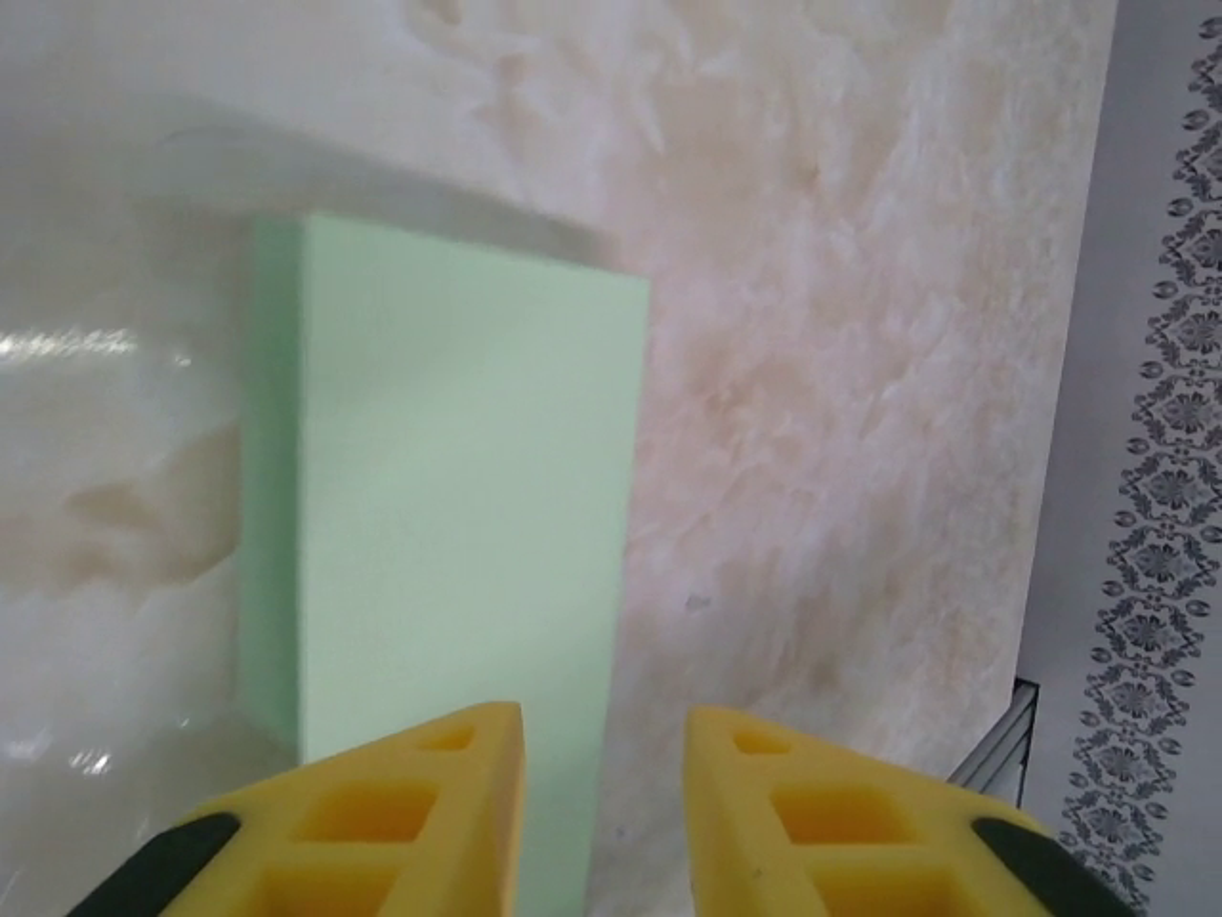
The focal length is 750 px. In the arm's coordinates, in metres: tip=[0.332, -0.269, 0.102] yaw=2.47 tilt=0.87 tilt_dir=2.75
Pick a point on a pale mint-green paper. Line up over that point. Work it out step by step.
Pale mint-green paper: pixel (443, 390)
Where the gripper would land: (345, 601)
Offset right in the picture: about 0.023 m
Offset up in the picture: about 0.036 m
Picture right, in the arm's axes = (cos(yaw), sin(yaw)) = (cos(2.47), sin(2.47)) = (-0.783, 0.622)
Picture up, in the arm's axes = (-sin(yaw), cos(yaw)) = (-0.622, -0.783)
Move = offset right * picture right + offset up * picture up = 0.023 * (-0.783, 0.622) + 0.036 * (-0.622, -0.783) = (-0.040, -0.014) m
Goal = tip + move = (0.332, -0.269) + (-0.040, -0.014) = (0.292, -0.283) m
Distance to move = sqrt((-0.040)^2 + (-0.014)^2) = 0.042 m
Lined up to begin with (within 0.02 m)? 0.042 >= 0.02, so no
